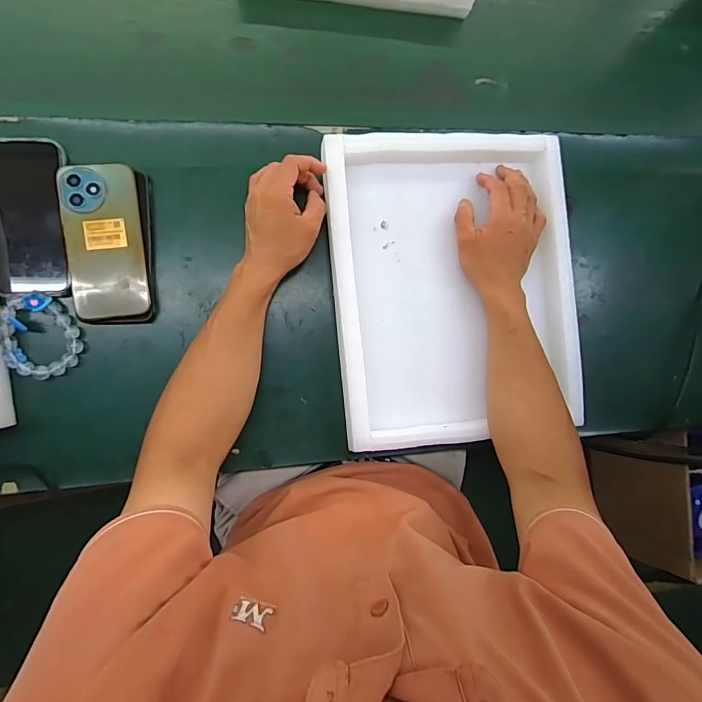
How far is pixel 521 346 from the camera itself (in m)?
0.473

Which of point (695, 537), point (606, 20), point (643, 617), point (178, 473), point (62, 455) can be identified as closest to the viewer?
point (643, 617)

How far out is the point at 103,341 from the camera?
18.57 inches

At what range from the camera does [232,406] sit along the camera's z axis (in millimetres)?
447

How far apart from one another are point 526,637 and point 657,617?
100mm

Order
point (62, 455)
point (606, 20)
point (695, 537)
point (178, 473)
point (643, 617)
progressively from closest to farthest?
point (643, 617) < point (178, 473) < point (62, 455) < point (695, 537) < point (606, 20)

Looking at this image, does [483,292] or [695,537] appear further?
[695,537]

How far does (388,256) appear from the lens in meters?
0.509

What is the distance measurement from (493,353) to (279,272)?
0.256m

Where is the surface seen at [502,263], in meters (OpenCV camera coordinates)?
(0.171, -0.098, 0.483)

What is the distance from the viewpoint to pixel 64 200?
1.454 ft

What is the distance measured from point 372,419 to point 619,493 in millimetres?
845

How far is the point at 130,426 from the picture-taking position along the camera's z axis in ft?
1.561

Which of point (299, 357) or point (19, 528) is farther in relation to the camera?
point (19, 528)

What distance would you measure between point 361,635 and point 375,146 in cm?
46.5

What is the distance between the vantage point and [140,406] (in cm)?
47.9

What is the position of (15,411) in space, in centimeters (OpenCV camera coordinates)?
(-35.6, 6.4, 45.6)

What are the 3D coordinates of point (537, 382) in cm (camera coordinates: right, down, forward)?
(20.0, 3.4, 46.0)

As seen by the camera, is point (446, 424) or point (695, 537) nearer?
point (446, 424)

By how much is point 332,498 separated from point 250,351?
189 mm

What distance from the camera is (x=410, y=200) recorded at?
1.681 feet

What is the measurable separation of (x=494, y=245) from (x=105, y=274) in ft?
1.385

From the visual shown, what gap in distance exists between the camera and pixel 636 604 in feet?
1.004
